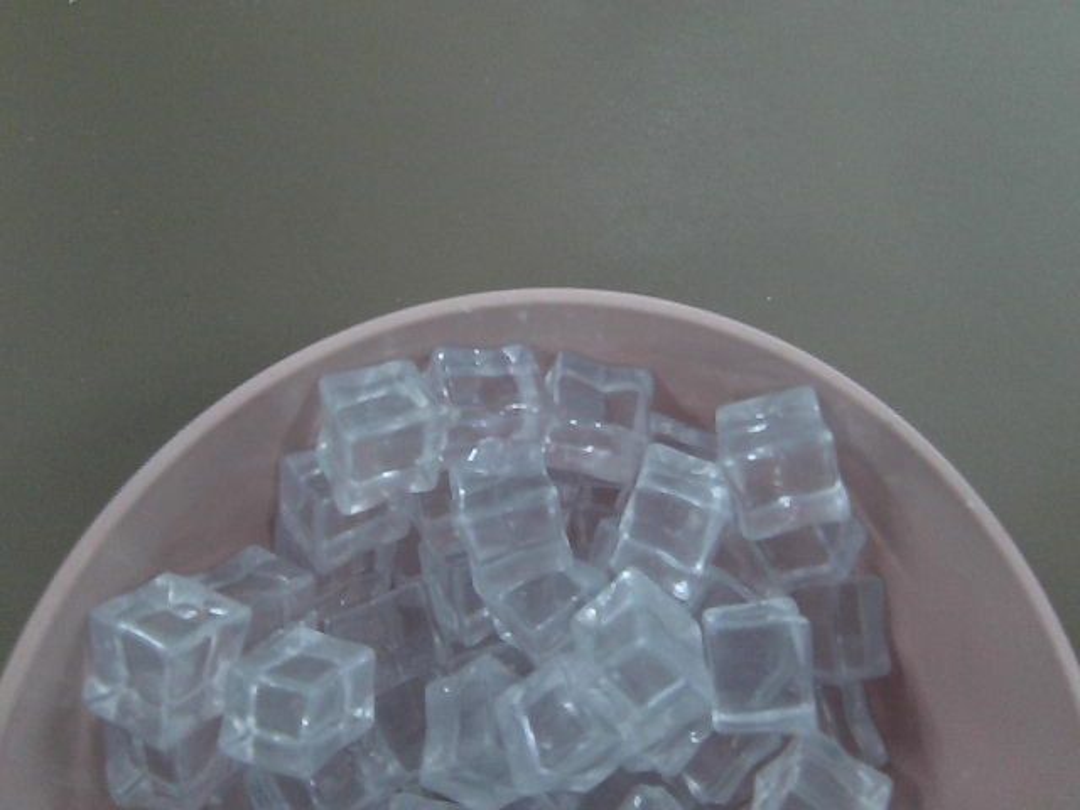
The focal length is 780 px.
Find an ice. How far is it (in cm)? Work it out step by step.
Pixel: (778, 454)
Endpoints: (728, 476), (834, 450)
Size in pixels = sqrt((834 - 728)**2 + (476 - 450)**2) = 109 px
Real size ~ 2.4 cm
Depth = focal length * real size / size in pixels = 780 * 2.4 / 109 = 17.2 cm
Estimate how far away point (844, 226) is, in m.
0.292
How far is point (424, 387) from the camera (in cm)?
16.8
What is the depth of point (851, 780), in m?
0.174
